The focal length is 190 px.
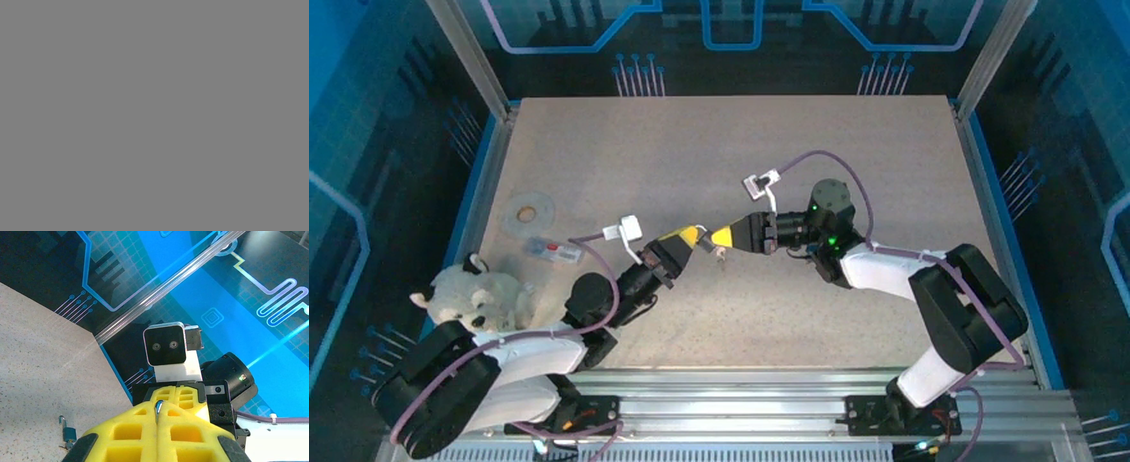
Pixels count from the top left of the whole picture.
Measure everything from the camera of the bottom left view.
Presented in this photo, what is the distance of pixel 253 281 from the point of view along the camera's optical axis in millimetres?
786

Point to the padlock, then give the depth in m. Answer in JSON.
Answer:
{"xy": [69, 434], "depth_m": 0.349}

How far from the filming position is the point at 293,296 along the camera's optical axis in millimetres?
721

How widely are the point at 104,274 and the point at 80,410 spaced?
0.476 metres

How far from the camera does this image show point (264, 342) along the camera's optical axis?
713 millimetres

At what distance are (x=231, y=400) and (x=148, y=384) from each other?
0.420 feet

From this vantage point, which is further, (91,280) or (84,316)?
(84,316)

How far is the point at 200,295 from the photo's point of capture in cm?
84.6

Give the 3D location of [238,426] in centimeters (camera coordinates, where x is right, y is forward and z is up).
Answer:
(12.6, 28.1, -12.2)

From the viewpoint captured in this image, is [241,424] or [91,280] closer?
[241,424]

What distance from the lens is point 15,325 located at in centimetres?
44.0

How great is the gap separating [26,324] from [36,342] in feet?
0.190

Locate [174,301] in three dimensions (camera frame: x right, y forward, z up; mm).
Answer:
(96, 877, 207)

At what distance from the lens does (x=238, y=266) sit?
827mm

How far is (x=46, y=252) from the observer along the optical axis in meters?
0.517

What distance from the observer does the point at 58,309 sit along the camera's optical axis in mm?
677

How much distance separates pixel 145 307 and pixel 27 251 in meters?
0.512

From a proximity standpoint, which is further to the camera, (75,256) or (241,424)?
(75,256)
